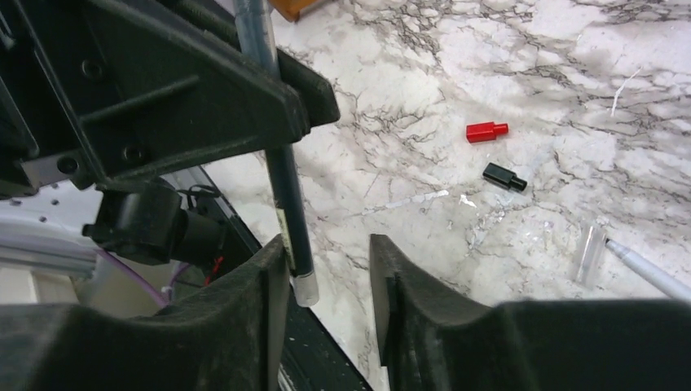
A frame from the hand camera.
Depth to the red cap at (486,131), please. A rough figure will do.
30 centimetres.
Of the black cap at (503,177) and the spot at pixel (574,296), which one is farther from the camera?
Probably the black cap at (503,177).
What's the spatial distance between the white pen at (648,272) and the spot at pixel (209,230)? A rough figure will do.
My estimate is 42 centimetres.
